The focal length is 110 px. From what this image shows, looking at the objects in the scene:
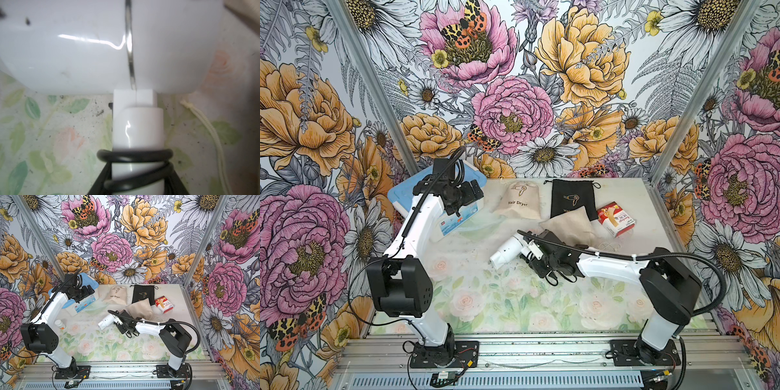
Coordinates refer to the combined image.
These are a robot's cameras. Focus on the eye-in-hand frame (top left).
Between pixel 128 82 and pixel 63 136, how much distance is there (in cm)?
12.9

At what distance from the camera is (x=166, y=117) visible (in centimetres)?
13.6

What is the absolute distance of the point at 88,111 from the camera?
14.8cm

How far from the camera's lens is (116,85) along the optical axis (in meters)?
0.070

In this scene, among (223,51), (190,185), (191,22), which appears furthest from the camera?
(223,51)

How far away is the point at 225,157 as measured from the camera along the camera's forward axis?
4.75 inches

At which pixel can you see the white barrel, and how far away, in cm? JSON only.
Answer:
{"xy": [84, 47], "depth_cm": 5.8}

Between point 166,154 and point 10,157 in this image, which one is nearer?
point 166,154

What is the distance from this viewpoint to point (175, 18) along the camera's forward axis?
5.2cm

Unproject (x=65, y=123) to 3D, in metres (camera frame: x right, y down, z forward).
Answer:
(-0.085, 0.032, 0.149)

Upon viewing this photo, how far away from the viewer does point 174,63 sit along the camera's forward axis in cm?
6.0

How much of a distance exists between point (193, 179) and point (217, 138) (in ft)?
0.179

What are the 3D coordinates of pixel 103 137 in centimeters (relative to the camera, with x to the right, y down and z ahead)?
(-3.3, 4.8, 14.0)

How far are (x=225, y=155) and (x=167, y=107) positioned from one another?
8.5cm

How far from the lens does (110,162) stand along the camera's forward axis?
0.064 m

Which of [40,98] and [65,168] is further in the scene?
[40,98]

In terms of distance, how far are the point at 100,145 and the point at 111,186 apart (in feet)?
0.277

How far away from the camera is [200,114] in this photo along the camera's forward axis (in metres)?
0.132
